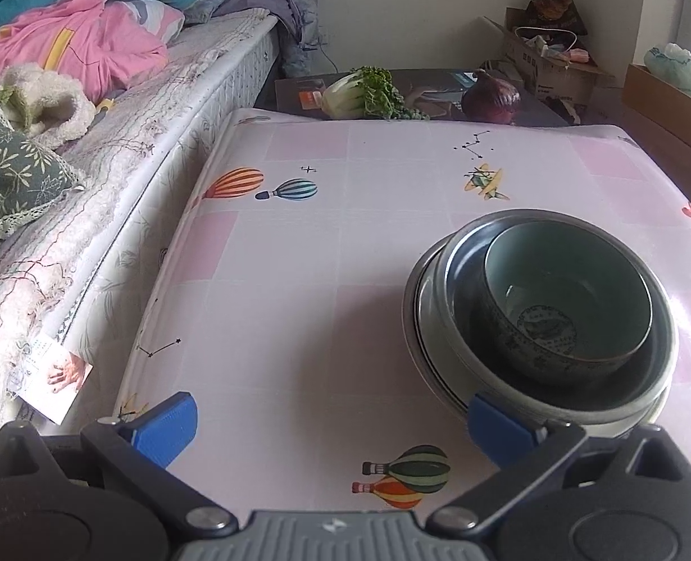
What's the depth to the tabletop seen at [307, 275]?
34.2 cm
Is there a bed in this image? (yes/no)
Yes
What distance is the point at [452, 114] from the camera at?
69.5 cm
